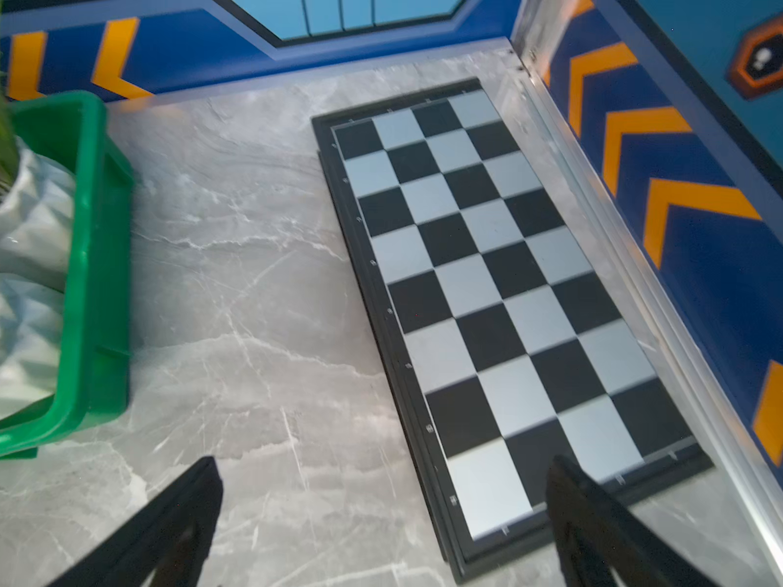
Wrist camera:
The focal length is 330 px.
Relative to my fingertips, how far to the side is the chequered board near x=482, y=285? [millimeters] 67 mm right
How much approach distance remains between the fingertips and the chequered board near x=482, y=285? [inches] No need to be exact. About 6 in
